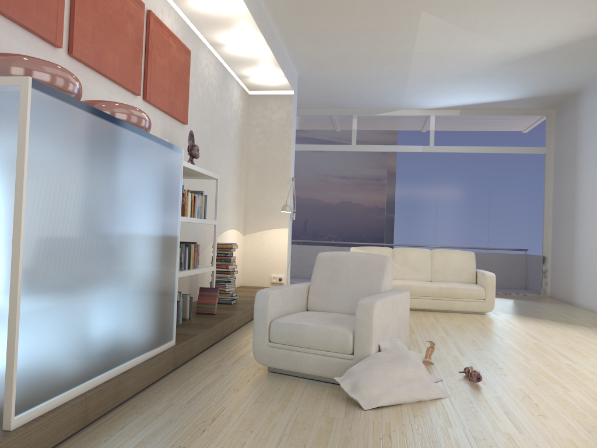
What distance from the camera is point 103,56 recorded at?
3795 mm

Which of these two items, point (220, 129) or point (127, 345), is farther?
point (220, 129)

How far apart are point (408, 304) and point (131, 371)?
6.87ft

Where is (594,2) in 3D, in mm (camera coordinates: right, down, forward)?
(3157, -2363, 5507)

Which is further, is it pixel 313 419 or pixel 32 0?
pixel 32 0

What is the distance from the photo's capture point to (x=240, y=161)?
7793 mm

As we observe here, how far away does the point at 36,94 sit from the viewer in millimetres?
2098

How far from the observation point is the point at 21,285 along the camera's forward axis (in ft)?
6.73

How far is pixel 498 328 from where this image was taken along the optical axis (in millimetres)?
5924

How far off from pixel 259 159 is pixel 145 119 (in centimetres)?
490

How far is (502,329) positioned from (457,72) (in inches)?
161

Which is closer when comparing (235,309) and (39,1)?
(39,1)

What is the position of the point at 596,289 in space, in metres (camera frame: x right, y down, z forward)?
(4.48, 0.98, 7.76)

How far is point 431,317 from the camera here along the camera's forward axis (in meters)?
6.59

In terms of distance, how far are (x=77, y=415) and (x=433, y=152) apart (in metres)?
8.99

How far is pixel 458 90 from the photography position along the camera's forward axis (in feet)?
29.1

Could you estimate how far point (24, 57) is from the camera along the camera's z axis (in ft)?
7.57

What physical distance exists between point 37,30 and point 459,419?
3295mm

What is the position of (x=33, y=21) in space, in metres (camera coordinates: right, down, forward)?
(-1.55, -1.19, 3.03)

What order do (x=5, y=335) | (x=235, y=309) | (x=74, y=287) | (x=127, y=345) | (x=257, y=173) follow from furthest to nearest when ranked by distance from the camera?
(x=257, y=173)
(x=235, y=309)
(x=127, y=345)
(x=74, y=287)
(x=5, y=335)

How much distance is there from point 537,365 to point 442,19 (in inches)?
159

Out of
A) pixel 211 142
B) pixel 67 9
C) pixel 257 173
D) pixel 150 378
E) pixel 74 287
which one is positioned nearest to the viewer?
pixel 74 287

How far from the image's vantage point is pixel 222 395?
3080 millimetres
